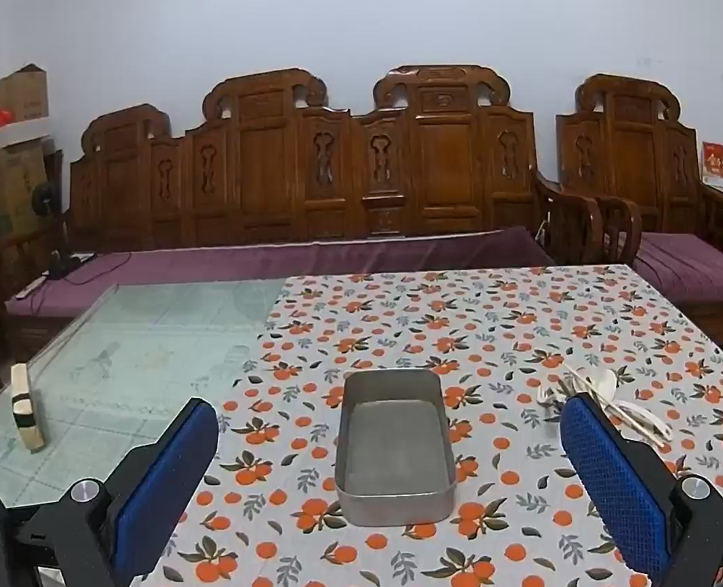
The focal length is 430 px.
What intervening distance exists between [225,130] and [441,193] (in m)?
0.908

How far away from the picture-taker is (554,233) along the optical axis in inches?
49.92

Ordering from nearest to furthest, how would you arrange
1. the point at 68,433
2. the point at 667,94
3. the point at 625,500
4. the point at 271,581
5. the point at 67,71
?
the point at 625,500
the point at 271,581
the point at 68,433
the point at 667,94
the point at 67,71

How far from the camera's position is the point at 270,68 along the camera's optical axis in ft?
4.946

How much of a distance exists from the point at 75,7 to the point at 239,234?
1548mm

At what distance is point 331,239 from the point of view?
160.3 centimetres

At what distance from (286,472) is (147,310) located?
2.040 feet

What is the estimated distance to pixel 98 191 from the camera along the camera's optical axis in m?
1.692

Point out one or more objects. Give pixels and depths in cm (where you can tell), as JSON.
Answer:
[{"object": "metal tray", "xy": [394, 450], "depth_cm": 48.9}, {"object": "small cream block", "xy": [25, 408]}]

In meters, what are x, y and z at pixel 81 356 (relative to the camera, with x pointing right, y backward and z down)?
(-0.577, -0.726, 0.133)

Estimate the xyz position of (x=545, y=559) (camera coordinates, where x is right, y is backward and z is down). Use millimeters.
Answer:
(173, -325, 261)

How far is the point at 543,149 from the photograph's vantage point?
4.995 ft

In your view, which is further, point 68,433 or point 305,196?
point 305,196

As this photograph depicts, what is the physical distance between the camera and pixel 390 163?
1.545m

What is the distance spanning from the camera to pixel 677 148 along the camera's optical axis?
1.367m

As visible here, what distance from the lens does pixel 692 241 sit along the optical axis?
1.301m

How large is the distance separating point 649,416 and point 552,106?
1411 millimetres

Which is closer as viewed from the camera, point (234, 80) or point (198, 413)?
point (198, 413)
